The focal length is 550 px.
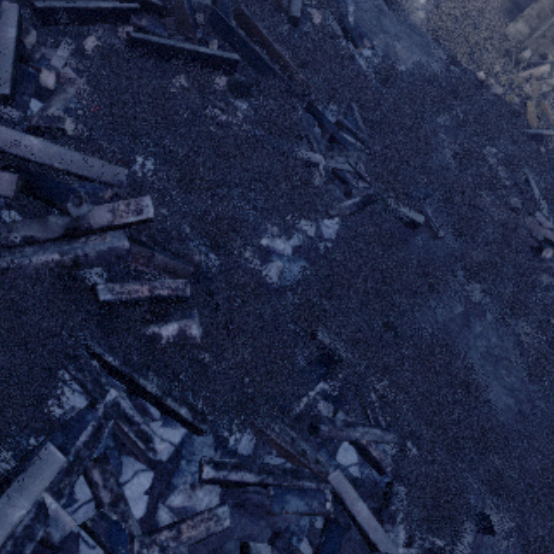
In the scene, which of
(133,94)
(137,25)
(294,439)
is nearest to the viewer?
(294,439)

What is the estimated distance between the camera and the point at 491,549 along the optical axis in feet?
21.2

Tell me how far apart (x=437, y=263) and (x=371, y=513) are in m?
4.30

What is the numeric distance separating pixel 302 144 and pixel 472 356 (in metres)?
3.89

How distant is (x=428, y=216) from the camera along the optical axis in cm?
919

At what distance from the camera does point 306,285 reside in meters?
6.54

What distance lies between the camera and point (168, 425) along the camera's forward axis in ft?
16.3

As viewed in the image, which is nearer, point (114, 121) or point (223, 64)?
point (114, 121)

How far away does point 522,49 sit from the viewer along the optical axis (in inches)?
638

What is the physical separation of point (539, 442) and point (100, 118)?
695cm

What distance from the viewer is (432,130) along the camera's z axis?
1024cm

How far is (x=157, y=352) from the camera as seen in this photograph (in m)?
5.07

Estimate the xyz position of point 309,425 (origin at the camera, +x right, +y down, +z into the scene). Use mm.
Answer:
(329, 1563, 5856)

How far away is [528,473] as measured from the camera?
23.7 feet

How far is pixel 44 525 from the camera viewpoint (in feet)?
12.9

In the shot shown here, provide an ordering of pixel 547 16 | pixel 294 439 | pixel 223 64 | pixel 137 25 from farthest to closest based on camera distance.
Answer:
1. pixel 547 16
2. pixel 223 64
3. pixel 137 25
4. pixel 294 439

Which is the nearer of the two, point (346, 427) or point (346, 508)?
point (346, 508)

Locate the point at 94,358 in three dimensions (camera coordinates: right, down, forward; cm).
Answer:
(-164, 72, 484)

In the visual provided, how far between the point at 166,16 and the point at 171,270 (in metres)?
4.09

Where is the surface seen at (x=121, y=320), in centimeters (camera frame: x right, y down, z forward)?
(-148, 41, 514)

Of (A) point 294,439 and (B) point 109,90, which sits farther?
(B) point 109,90

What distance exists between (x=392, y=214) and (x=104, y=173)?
448 centimetres

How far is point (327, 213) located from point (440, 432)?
319cm
